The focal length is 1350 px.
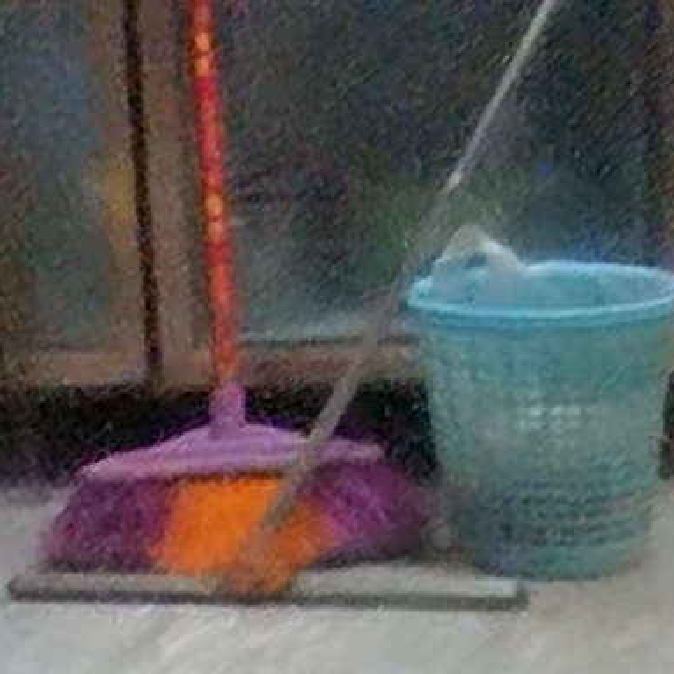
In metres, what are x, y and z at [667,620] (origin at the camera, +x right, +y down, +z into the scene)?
(0.288, 0.247, 1.230)

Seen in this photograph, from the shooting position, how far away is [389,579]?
127.2 centimetres

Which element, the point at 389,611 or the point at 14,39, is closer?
the point at 389,611

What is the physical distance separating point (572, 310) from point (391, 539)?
0.928ft

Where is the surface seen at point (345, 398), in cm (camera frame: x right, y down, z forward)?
(0.8, 6.1, 136.0)

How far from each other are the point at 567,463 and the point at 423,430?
15.8 cm

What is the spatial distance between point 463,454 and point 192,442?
0.272m

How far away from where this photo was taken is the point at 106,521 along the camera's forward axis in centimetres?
137.4

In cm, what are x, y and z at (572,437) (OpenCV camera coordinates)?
(21.3, 9.0, 125.7)

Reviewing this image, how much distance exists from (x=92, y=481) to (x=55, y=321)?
0.209m

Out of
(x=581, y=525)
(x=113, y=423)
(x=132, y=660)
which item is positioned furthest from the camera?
(x=113, y=423)

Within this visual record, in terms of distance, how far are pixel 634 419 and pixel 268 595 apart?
37.8cm

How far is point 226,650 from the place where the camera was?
115.5 cm

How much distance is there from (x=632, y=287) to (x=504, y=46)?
26.3 cm

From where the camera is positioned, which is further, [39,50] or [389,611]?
[39,50]

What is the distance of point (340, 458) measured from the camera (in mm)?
1338

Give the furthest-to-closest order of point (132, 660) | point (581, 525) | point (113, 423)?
point (113, 423), point (581, 525), point (132, 660)

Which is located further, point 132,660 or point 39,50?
point 39,50

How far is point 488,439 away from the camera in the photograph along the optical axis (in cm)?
129.7

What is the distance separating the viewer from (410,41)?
1.378m

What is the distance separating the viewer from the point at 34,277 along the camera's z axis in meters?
1.526

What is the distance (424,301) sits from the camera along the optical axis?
130.4cm

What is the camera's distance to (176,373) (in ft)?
4.799
